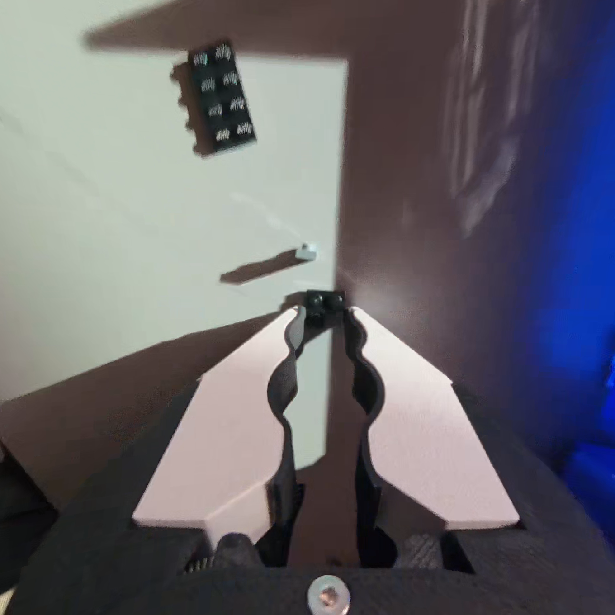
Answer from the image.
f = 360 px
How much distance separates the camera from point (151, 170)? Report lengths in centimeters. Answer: about 15.4 cm
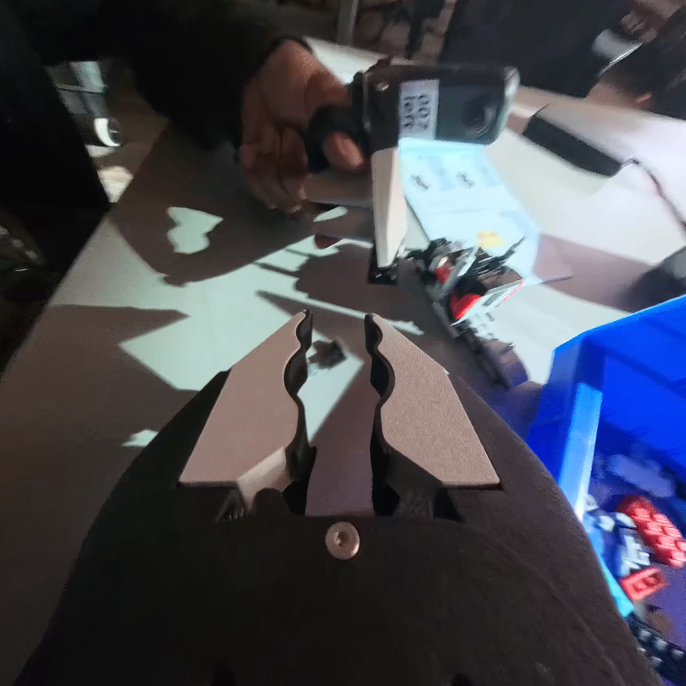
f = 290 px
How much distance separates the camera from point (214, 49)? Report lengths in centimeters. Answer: about 19.9 cm
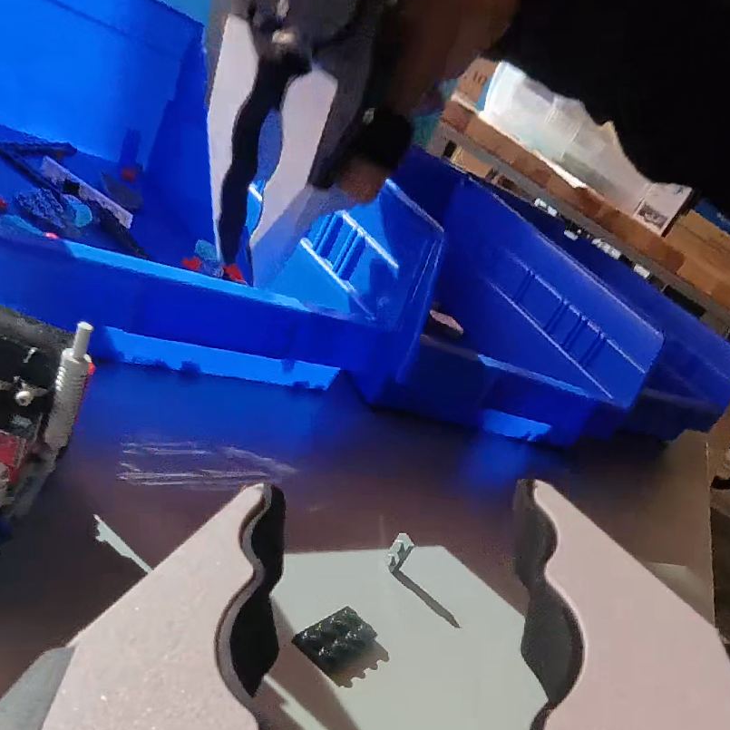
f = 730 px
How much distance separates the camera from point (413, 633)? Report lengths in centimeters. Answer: about 26.6 cm
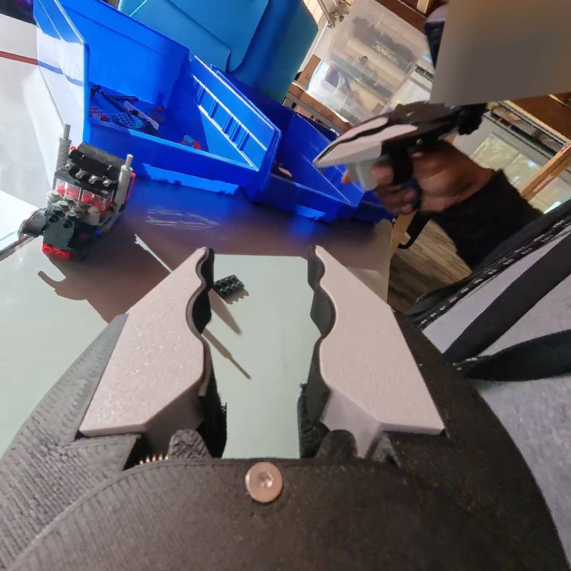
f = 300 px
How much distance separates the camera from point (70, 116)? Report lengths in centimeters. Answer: about 27.3 cm
